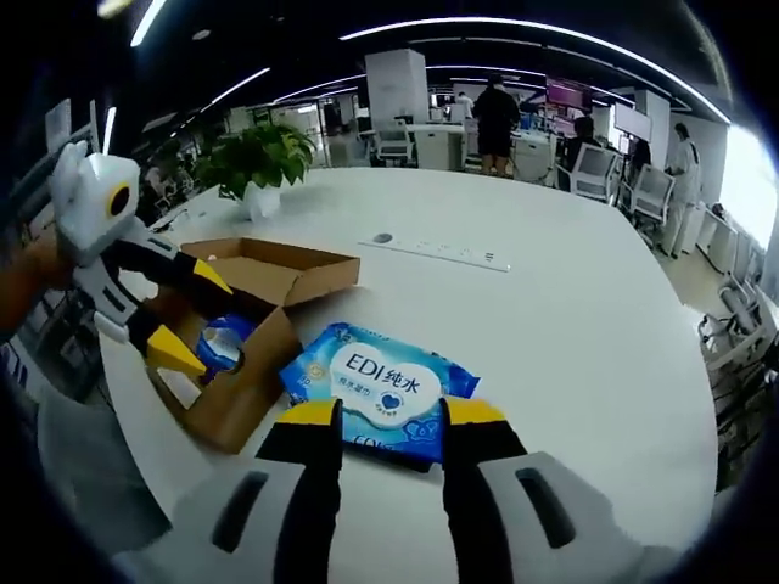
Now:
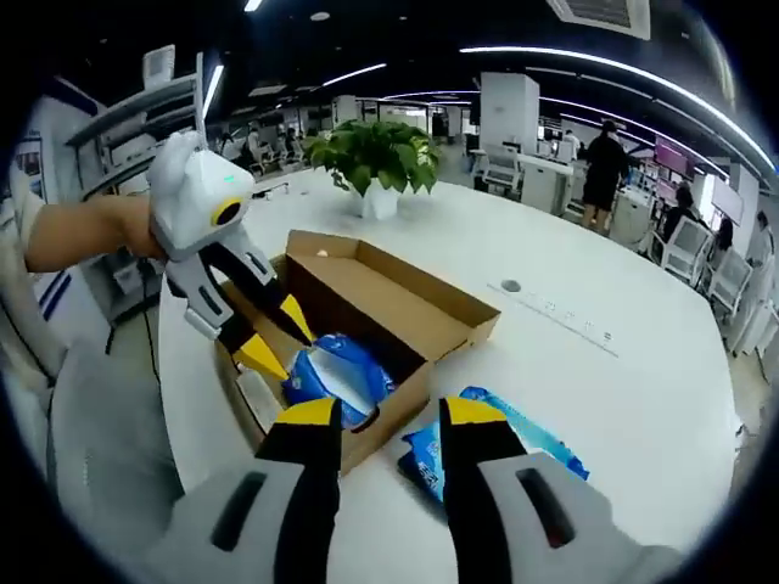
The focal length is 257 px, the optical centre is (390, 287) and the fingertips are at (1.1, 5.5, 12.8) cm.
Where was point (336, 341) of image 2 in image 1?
[224, 318]
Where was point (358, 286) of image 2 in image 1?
[240, 274]
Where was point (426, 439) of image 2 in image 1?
[296, 374]
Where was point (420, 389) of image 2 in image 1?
[282, 333]
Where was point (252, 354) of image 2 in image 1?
[163, 347]
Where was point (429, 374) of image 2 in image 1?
[292, 321]
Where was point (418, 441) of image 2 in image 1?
[286, 375]
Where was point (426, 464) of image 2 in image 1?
[298, 394]
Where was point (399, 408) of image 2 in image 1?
[262, 348]
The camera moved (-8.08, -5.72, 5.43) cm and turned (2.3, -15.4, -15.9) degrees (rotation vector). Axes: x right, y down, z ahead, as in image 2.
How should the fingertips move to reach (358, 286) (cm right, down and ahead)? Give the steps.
Match in image 1: (240, 274)
Lens distortion: too large to triangulate
Depth: about 36.2 cm
Right of the camera = (x - centre x) * depth / focal length = (358 - 390) * 36.2 / 257 = -4.5 cm
Down from the camera = (y - centre y) * depth / focal length = (286 - 287) * 36.2 / 257 = -0.1 cm
From the fingertips = (right, down, depth) - fingertips = (-4.5, -0.1, 36.2) - (1.1, 5.5, 12.8) = (-5.6, -5.6, 23.4) cm
Would closing now pinch that exact spot? no
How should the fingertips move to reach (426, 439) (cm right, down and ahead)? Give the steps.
Match in image 1: (296, 374)
Lens distortion: too large to triangulate
Depth: about 19.0 cm
Right of the camera: about 3.1 cm
Down from the camera: about 13.0 cm
From the fingertips = (right, down, depth) - fingertips = (3.1, 13.0, 19.0) - (1.1, 5.5, 12.8) = (2.0, 7.5, 6.2) cm
Would closing now pinch that exact spot? no
